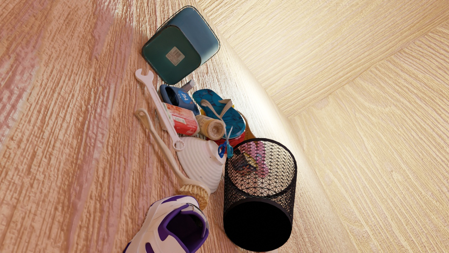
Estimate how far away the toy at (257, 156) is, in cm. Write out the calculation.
Opposite edges: (247, 142), (267, 174)
Actual size across the view ~ 15.3 cm
Size in pixels = sqrt((267 - 247)**2 + (174 - 142)**2) = 38 px
Focal length ~ 320 px
Distance = focal length * actual size / size in pixels = 320 * 15.3 / 38 = 128.8 cm
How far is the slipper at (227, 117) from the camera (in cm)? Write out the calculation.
Opposite edges: (198, 90), (242, 133)
Actual size across the view ~ 19.7 cm
Size in pixels = sqrt((242 - 198)**2 + (133 - 90)**2) = 62 px
Distance = focal length * actual size / size in pixels = 320 * 19.7 / 62 = 101.7 cm
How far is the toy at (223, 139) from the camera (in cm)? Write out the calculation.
Opposite edges: (200, 108), (227, 156)
Actual size across the view ~ 18.2 cm
Size in pixels = sqrt((227 - 200)**2 + (156 - 108)**2) = 55 px
Distance = focal length * actual size / size in pixels = 320 * 18.2 / 55 = 105.9 cm
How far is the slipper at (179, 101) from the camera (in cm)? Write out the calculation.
Opposite edges: (159, 90), (197, 107)
Actual size across the view ~ 12.6 cm
Size in pixels = sqrt((197 - 159)**2 + (107 - 90)**2) = 42 px
Distance = focal length * actual size / size in pixels = 320 * 12.6 / 42 = 96.0 cm
